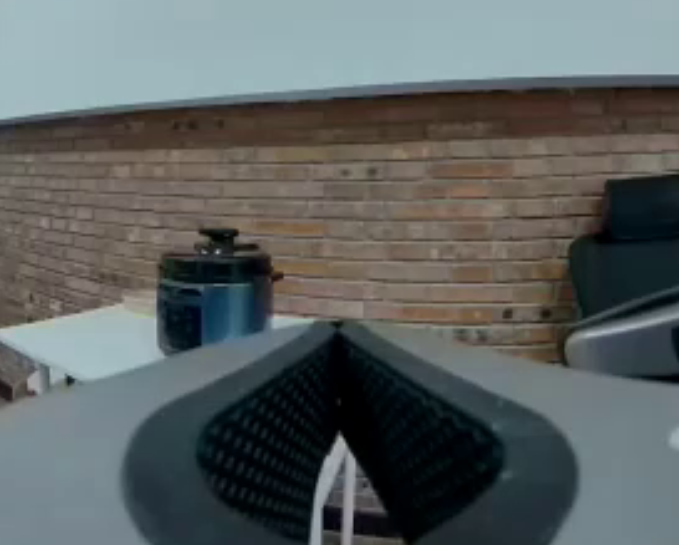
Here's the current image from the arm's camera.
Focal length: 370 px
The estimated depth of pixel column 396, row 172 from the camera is 107.3 cm.
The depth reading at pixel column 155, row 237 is 129.6 cm.
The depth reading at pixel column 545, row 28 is 78.5 cm.
